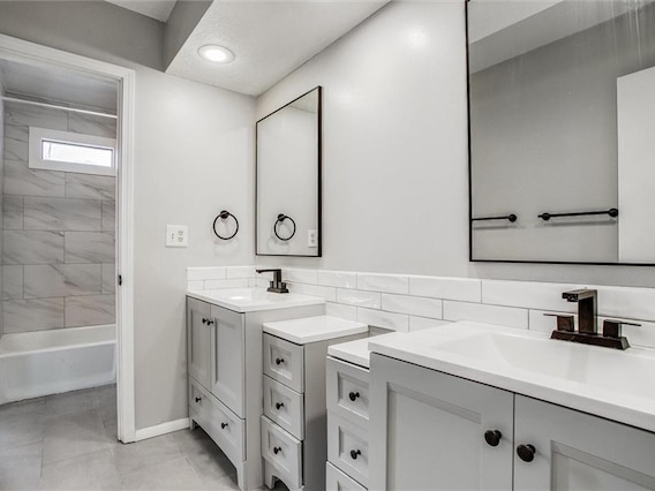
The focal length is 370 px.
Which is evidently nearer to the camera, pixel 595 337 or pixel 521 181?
pixel 595 337

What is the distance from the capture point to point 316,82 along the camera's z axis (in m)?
2.06

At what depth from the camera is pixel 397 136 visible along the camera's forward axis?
161cm

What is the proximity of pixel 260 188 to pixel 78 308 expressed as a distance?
2.25 meters

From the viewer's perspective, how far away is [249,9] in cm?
164

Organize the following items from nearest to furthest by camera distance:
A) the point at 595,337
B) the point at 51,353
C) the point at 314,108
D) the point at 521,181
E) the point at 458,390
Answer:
the point at 458,390 < the point at 595,337 < the point at 521,181 < the point at 314,108 < the point at 51,353

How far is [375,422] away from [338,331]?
586 millimetres

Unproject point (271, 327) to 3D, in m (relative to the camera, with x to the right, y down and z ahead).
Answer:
(-0.25, 0.37, 1.64)

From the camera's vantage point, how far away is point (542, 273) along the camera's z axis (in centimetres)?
117

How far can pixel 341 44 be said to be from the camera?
1.89 metres

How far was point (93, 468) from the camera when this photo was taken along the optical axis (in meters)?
1.84

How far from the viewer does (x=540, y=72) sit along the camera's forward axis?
3.87 feet

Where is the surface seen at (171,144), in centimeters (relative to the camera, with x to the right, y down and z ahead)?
(-95, -61, 223)

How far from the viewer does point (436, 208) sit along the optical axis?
146 cm

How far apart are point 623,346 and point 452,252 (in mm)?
578

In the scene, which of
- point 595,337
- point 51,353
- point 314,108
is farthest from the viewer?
point 51,353

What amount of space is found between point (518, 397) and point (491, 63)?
1.10 m

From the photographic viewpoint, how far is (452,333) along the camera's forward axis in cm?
116

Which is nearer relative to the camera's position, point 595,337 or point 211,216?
point 595,337

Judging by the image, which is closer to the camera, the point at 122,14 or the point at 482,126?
the point at 482,126

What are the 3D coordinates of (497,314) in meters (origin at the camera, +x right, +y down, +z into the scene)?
(0.57, 0.23, 1.26)

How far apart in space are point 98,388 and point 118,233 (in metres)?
1.55

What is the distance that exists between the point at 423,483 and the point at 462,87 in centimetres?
128
